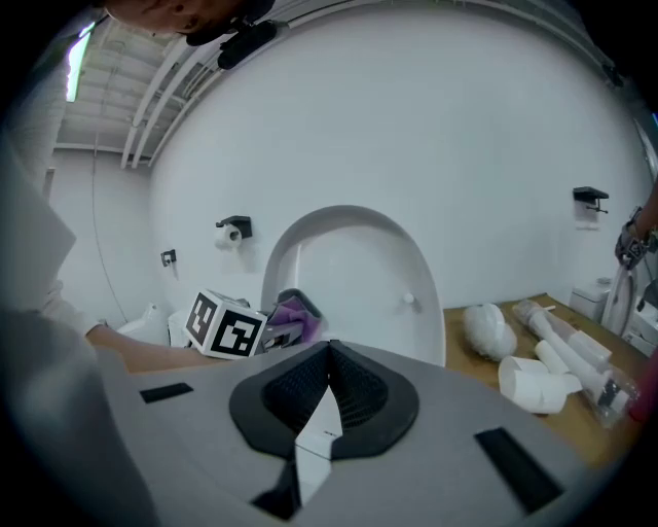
greater camera distance (the spot at pixel (x=278, y=131), the lid @ (x=360, y=273)): The spot at pixel (x=278, y=131)
spatial distance the lid @ (x=360, y=273) to the cloth @ (x=295, y=312): 5.8 inches
farther from viewpoint the cloth @ (x=295, y=312) vs the spot at pixel (x=425, y=314): The cloth @ (x=295, y=312)
the spot at pixel (x=339, y=241) vs the spot at pixel (x=266, y=327) closest: The spot at pixel (x=266, y=327)
